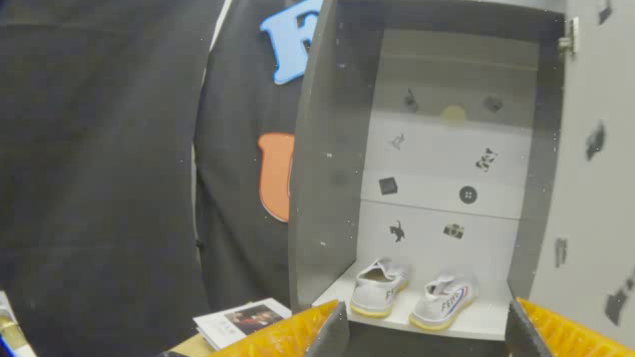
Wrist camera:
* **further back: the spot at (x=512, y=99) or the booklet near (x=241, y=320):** booklet near (x=241, y=320)
